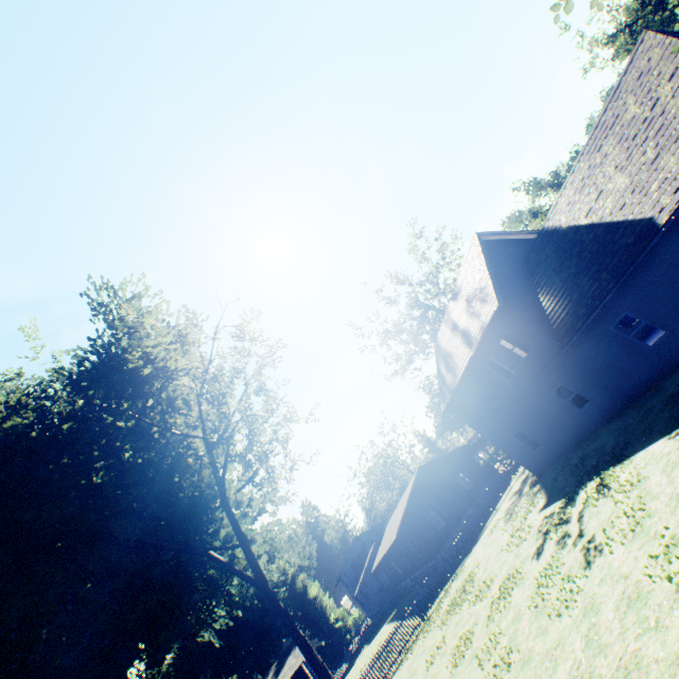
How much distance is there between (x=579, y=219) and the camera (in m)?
15.6

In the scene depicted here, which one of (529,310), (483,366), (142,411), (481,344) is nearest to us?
(529,310)

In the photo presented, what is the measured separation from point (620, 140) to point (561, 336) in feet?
27.1

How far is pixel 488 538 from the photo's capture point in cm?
2200

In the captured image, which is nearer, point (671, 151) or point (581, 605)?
point (581, 605)

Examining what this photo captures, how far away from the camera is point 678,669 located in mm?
4961

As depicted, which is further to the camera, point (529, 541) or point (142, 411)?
point (142, 411)

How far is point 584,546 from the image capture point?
9.96 m

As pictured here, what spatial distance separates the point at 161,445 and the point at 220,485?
341 centimetres

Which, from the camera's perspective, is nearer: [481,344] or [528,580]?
[528,580]

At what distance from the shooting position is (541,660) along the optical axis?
26.4 feet

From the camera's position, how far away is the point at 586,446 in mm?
16688

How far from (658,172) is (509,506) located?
2036 cm

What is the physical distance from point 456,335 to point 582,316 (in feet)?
30.3

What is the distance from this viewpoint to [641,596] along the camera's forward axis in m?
6.60

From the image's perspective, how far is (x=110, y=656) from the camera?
1689cm

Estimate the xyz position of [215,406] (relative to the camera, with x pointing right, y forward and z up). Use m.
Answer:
(-5.93, 16.28, -3.23)

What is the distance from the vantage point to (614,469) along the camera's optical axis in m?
11.8

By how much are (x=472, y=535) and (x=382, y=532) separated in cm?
3982

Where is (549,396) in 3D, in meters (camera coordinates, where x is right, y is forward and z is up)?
(11.27, 18.27, -3.05)

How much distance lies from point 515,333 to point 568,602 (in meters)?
11.9

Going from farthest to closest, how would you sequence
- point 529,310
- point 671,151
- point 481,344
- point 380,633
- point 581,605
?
1. point 380,633
2. point 481,344
3. point 529,310
4. point 671,151
5. point 581,605

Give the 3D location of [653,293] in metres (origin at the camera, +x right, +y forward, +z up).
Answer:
(11.69, 12.66, 1.72)
